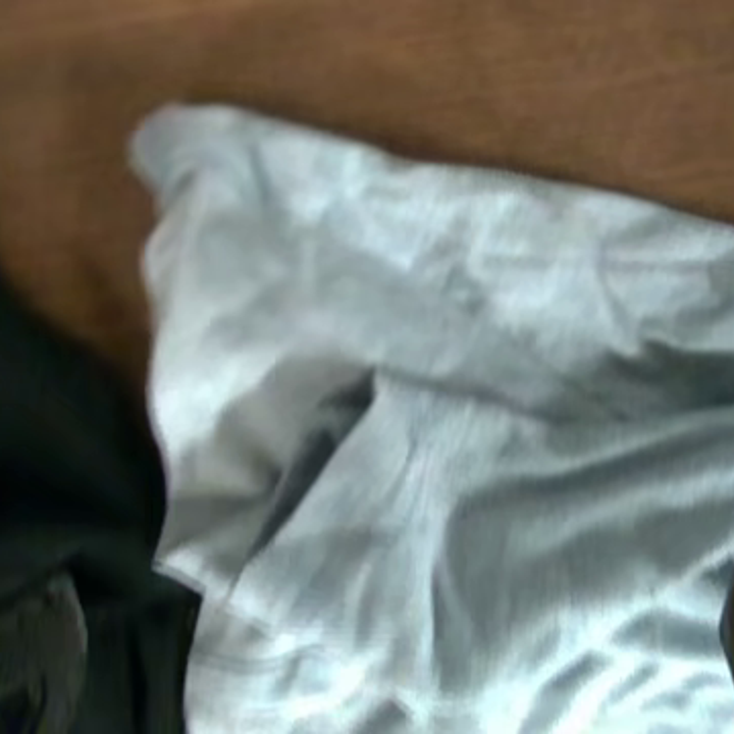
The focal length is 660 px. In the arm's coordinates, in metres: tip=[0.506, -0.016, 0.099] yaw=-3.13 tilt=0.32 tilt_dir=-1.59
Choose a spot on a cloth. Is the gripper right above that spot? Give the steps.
Cloth: at (525, 398)
Spot straight below the gripper: (401, 470)
Gap right in the image ≈ 0.033 m
Gap up in the image ≈ 0.014 m
Image right, in the arm's axes = (cos(yaw), sin(yaw)) = (cos(-3.13), sin(-3.13)) = (-1.000, -0.012)
Image up, in the arm's axes = (-sin(yaw), cos(yaw)) = (0.012, -1.000)
Move = gap right × image right + gap up × image up = 0.033 × (-1.000, -0.012) + 0.014 × (0.012, -1.000) = (-0.033, -0.014) m
Target = tip + move = (0.506, -0.016) + (-0.033, -0.014) = (0.473, -0.030) m
Distance to move = √((-0.033)² + (-0.014)²) = 0.036 m
Lined up (within 0.02 m)? 0.036 ≥ 0.02, so no
